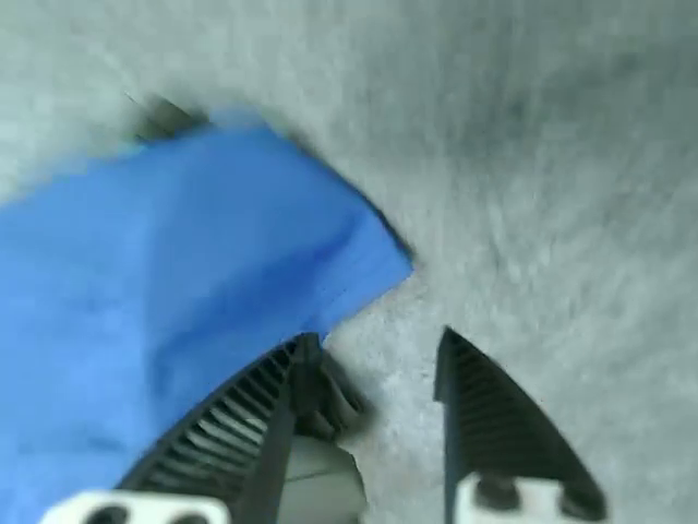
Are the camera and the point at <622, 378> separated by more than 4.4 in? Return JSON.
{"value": true}
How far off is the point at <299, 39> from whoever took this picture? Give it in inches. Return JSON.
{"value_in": 8}
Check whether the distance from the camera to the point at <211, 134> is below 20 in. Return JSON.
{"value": true}
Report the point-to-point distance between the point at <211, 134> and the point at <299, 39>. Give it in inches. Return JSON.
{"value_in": 2}
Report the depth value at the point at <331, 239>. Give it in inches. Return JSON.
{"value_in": 8}
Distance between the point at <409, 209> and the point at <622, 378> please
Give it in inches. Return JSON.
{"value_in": 4}
